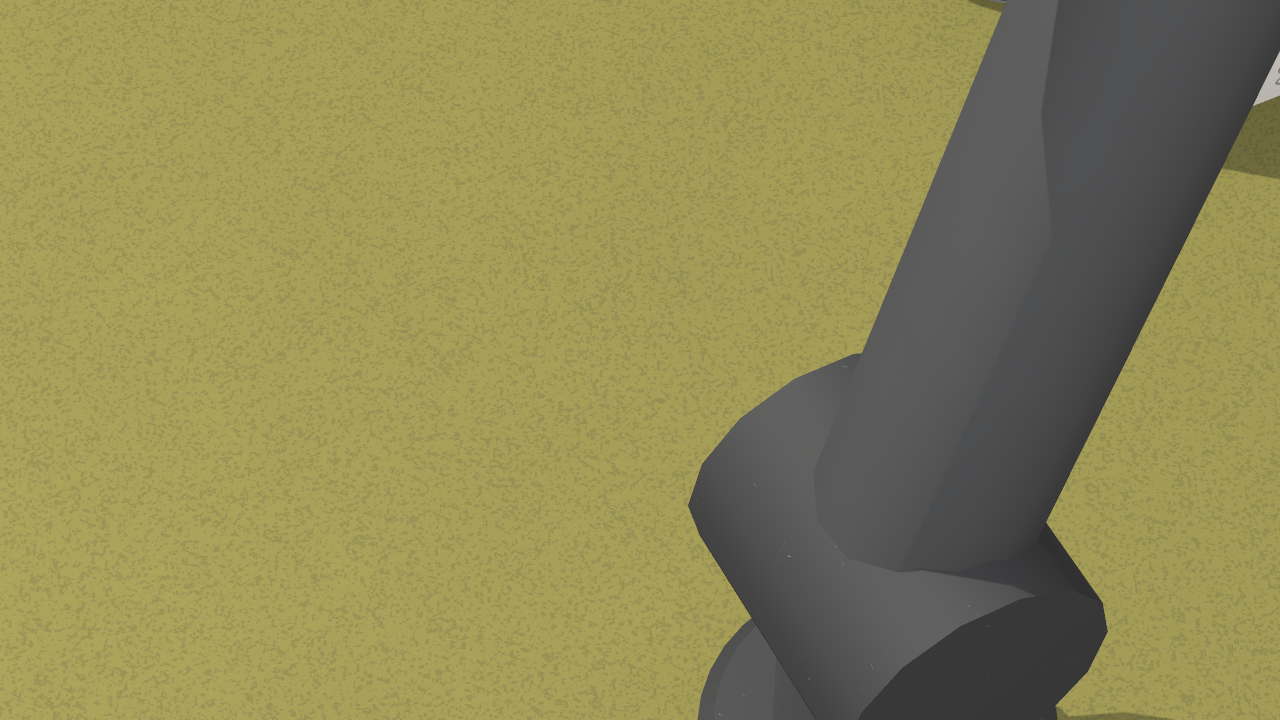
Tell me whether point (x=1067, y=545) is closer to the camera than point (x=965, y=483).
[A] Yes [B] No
[B]
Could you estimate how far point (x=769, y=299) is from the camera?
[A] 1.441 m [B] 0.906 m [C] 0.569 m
[B]
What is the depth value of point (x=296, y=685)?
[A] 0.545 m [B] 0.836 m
[B]
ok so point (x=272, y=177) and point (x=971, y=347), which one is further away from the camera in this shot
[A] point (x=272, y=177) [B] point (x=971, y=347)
[A]
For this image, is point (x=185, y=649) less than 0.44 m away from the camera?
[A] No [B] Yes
[A]
